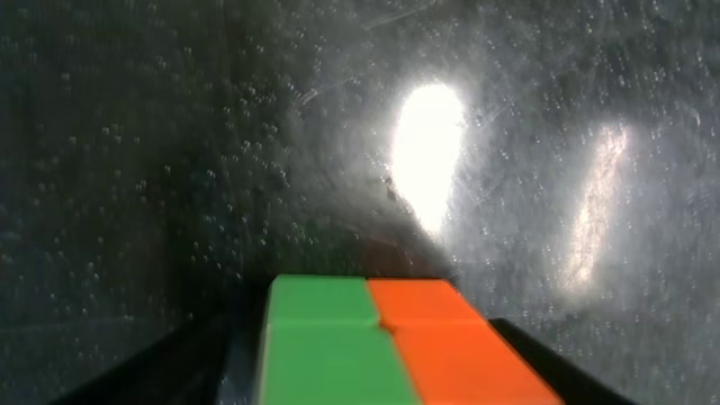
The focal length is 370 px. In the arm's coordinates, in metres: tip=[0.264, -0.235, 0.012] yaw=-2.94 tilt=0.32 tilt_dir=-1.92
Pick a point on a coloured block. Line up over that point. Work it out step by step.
Coloured block: at (333, 366)
Where the gripper would land: (353, 301)
Offset right in the picture ~ -0.009 m
Offset up in the picture ~ 0.009 m (measured in the arm's xy plane; from this camera angle, the point appears below the landing spot)
Picture right, in the arm's axes = (cos(yaw), sin(yaw)) = (cos(-2.94), sin(-2.94)) = (-0.980, -0.200)
Picture up, in the arm's axes = (-sin(yaw), cos(yaw)) = (0.200, -0.980)
Move = offset right * picture right + offset up * picture up = -0.009 * (-0.980, -0.200) + 0.009 * (0.200, -0.980) = (0.011, -0.007) m
Goal = tip + move = (0.264, -0.235) + (0.011, -0.007) = (0.275, -0.242) m
Distance to move = sqrt(0.011**2 + (-0.007)**2) = 0.013 m
Lined up before the move (within 0.02 m)? 0.013 < 0.02, so yes
